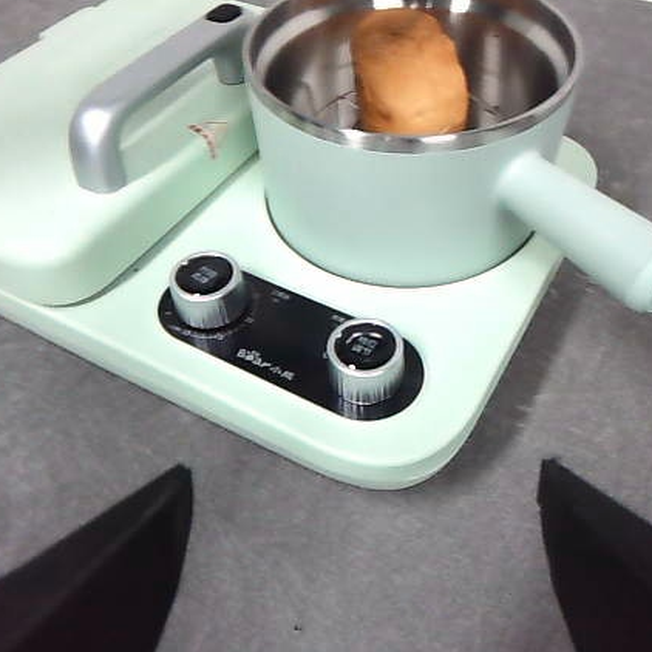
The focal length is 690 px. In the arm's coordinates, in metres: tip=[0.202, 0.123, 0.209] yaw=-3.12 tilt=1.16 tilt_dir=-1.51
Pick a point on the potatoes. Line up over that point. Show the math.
Potatoes: pixel (408, 73)
Spot straight below the gripper: below the image
Gap right in the image ≈ 0.016 m
Gap up in the image ≈ 0.242 m
Image right, in the arm's axes = (cos(yaw), sin(yaw)) = (cos(-3.12), sin(-3.12)) = (-1.000, -0.022)
Image up, in the arm's axes = (-sin(yaw), cos(yaw)) = (0.022, -1.000)
Move = gap right · image right + gap up · image up = 0.016 · (-1.000, -0.022) + 0.242 · (0.022, -1.000) = (-0.011, -0.242) m
Goal = tip + move = (0.202, 0.123) + (-0.011, -0.242) = (0.191, -0.119) m
Distance to move = √((-0.011)² + (-0.242)²) = 0.242 m
Lined up already (within 0.02 m)? 0.242 ≥ 0.02, so no
